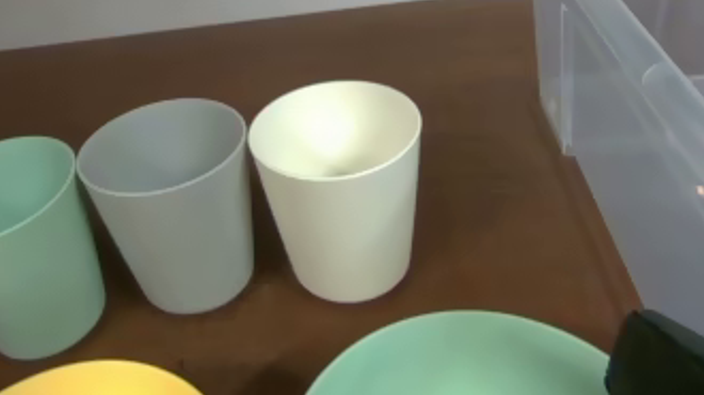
How far does the arm still need to advance before the fingertips are even with the white cup seen at (336, 133)? In metres, please. No need to be exact.
Answer:
0.23
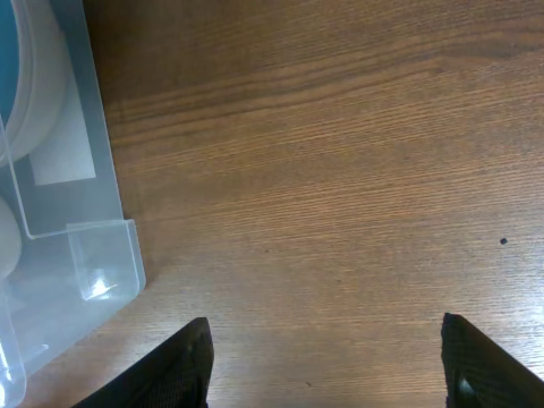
How far does the arm still need to advance before the fingertips are even with the blue bowl seen at (2, 27)? In metres, please. No need to be exact.
Answer:
0.20
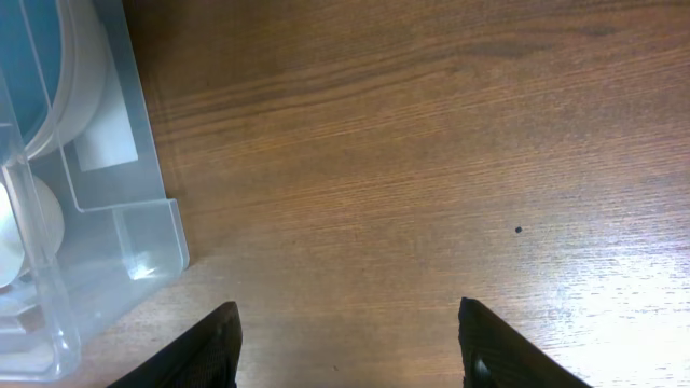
How far does the arm still need to advance before the fingertips are even with the container seen at (94, 246)? In metres, please. No need to be exact.
Answer:
0.20
